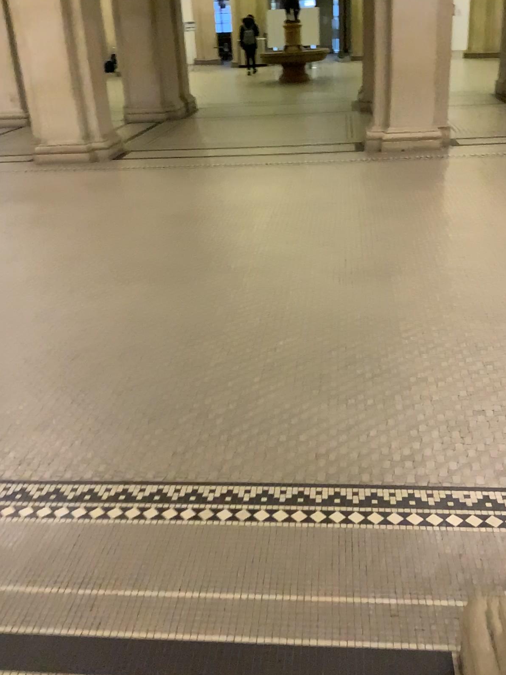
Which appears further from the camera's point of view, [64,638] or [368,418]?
[368,418]

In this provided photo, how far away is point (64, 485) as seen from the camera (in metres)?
2.49

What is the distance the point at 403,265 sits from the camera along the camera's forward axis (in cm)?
437

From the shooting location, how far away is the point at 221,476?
2.49m

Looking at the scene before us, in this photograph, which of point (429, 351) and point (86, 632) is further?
point (429, 351)

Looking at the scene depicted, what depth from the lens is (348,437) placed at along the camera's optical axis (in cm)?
266

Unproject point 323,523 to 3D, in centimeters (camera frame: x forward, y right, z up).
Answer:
(222, 23, -60)

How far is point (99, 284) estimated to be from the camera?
14.5 feet

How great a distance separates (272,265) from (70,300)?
1310 millimetres

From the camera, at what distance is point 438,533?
2.14 m

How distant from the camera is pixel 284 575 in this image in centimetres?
202

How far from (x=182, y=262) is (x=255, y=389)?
6.17ft

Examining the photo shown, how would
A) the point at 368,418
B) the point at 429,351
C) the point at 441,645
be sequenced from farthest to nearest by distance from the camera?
the point at 429,351
the point at 368,418
the point at 441,645

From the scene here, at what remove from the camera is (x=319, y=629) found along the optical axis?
72.4 inches

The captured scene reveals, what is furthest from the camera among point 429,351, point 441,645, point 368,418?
point 429,351

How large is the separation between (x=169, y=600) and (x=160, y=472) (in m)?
0.63

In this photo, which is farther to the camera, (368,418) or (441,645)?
(368,418)

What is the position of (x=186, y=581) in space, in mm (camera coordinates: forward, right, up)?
(2031, -197, -716)

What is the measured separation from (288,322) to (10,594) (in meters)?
2.07

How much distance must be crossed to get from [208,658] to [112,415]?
4.41 feet

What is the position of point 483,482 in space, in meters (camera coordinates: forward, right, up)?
(2.33, 0.79, -0.50)

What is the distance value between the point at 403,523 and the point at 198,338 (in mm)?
1704

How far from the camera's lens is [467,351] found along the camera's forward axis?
3.26 meters
